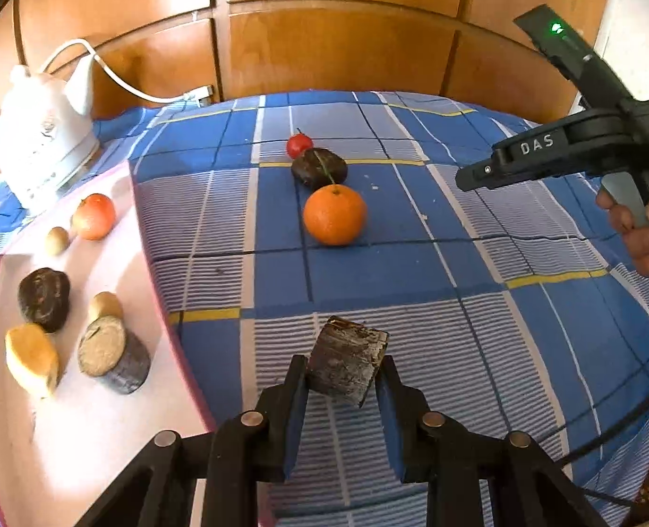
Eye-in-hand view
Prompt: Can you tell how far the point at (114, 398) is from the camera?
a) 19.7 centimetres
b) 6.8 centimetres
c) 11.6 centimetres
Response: c

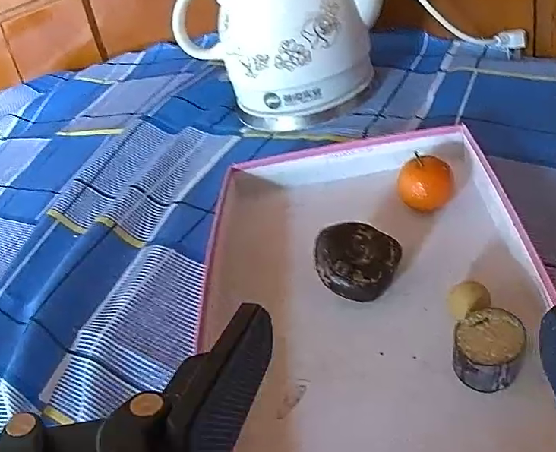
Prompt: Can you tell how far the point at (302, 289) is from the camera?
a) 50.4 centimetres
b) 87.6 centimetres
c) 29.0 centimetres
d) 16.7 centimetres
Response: c

